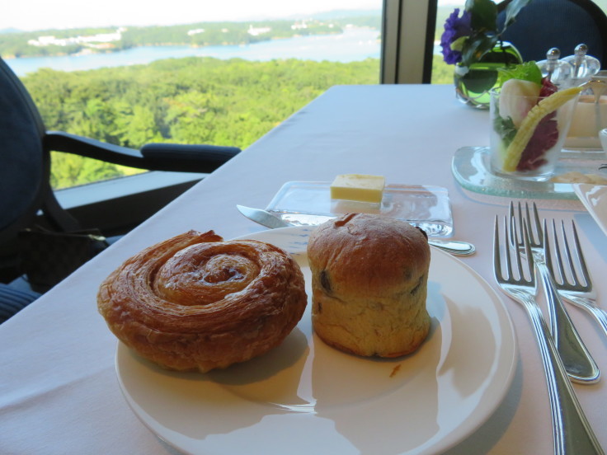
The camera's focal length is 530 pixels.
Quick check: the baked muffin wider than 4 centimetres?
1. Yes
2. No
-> 1.
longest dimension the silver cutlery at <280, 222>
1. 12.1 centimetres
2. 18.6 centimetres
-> 2.
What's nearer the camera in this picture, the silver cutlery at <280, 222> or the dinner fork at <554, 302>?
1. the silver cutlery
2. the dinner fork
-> 2.
